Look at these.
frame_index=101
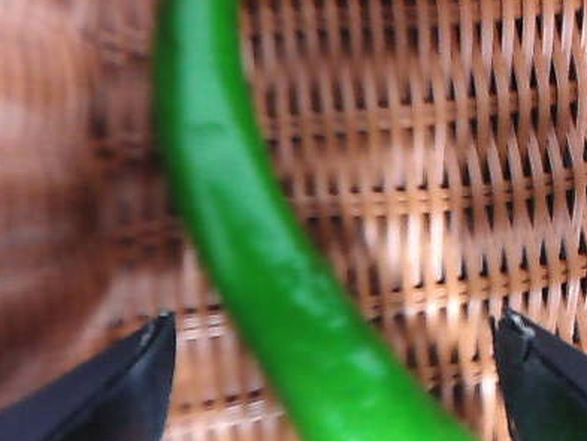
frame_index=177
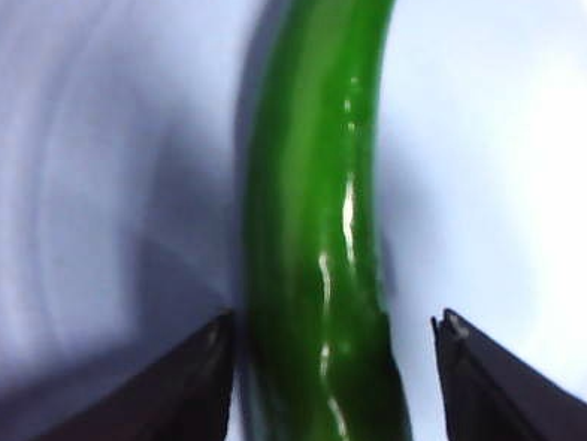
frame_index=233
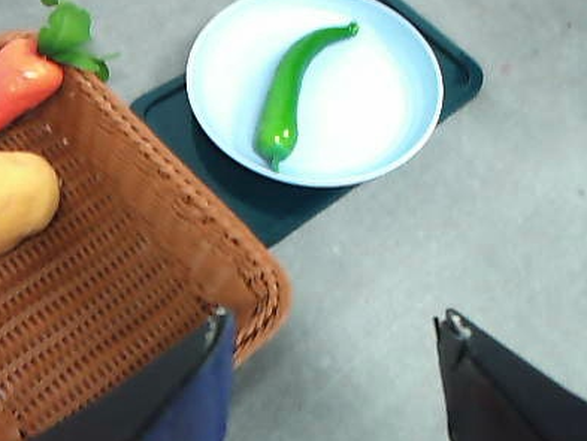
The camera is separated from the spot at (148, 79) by fifty-five centimetres.
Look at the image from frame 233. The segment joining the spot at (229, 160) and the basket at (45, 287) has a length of fifteen centimetres.
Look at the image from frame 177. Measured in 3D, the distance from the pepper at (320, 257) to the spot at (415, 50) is six centimetres.
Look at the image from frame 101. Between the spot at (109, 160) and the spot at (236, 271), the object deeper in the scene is the spot at (109, 160).
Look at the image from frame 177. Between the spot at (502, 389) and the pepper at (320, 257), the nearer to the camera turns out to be the spot at (502, 389).
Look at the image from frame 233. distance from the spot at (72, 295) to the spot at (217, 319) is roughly thirty-five centimetres
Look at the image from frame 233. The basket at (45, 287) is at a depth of forty-five centimetres.
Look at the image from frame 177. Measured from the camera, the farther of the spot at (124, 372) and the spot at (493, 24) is the spot at (493, 24).
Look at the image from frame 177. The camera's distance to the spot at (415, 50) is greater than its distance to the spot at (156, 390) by five centimetres.
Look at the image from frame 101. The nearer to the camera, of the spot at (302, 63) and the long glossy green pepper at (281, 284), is the long glossy green pepper at (281, 284).
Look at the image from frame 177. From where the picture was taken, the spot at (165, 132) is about thirteen centimetres away.
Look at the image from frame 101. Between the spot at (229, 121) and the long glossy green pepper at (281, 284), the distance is three centimetres.
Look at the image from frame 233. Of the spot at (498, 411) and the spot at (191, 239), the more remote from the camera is the spot at (191, 239).
